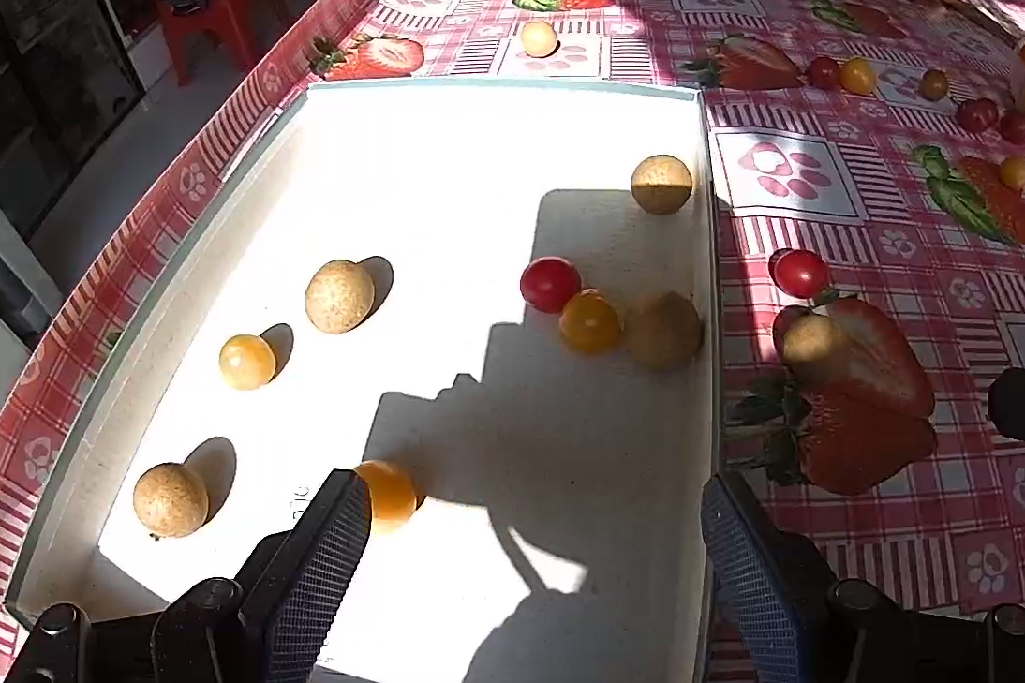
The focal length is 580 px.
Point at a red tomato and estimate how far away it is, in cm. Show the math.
Position in the image: (551, 284)
Opposite edges: (528, 305), (569, 262)
Span in the image = √((569 − 528)² + (305 − 262)²) = 59 px
True span ≈ 2.1 cm
Distance = focal length × true span / span in the image = 580 × 2.1 / 59 = 20.6 cm
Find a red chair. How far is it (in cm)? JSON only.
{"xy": [221, 6], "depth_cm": 152.2}
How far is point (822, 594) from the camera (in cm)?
7.2
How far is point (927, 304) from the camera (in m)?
0.204
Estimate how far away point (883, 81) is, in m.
0.318
